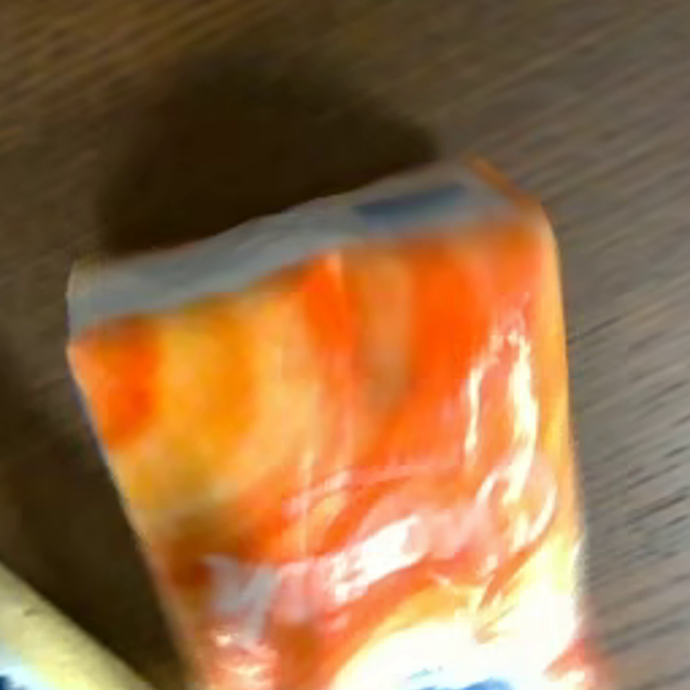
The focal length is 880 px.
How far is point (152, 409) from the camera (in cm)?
8.8
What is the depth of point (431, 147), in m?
0.110
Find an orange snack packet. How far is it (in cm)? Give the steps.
Location: (320, 366)
Opposite edges: (146, 553), (569, 430)
Size in pixels = √((569 − 146)² + (553 − 430)²) = 441 px
True size ≈ 4.8 cm
Depth = focal length × true size / size in pixels = 880 × 4.8 / 441 = 9.6 cm
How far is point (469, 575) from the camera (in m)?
0.099
